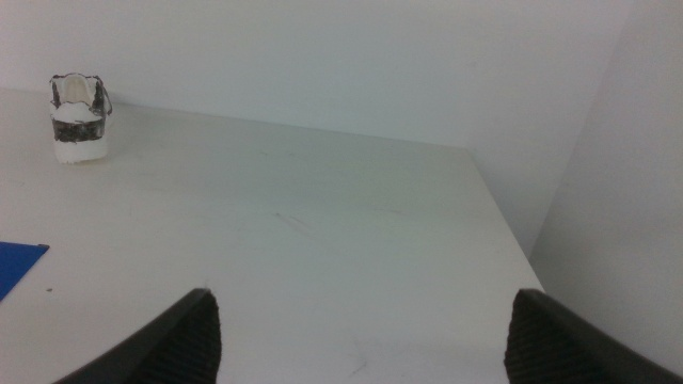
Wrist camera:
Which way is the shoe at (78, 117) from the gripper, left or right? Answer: Left, no doubt.
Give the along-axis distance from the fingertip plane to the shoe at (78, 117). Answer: I'd say 35.0 cm.
